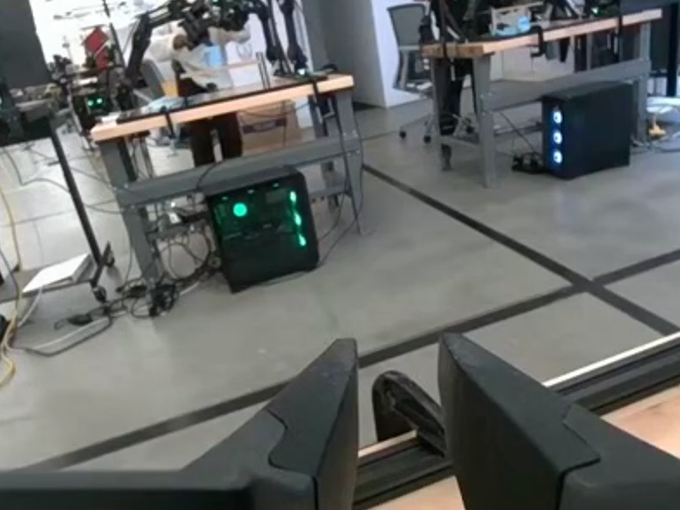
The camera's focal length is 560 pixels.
In this image, the depth of the surface at (376, 0) is roughly 17 feet.
In this image, the depth of the surface at (410, 369) is roughly 6 feet.
In this image, the depth of the surface at (272, 318) is roughly 8 feet.
In this image, the depth of the surface at (82, 393) is roughly 7 feet.
In this image, the depth of the surface at (28, 2) is roughly 8 feet.
In this image, the depth of the surface at (258, 267) is roughly 9 feet.
The depth at the surface at (201, 369) is 7 feet.
Going straight from the surface at (82, 393) to the surface at (28, 2) covers 6 feet.
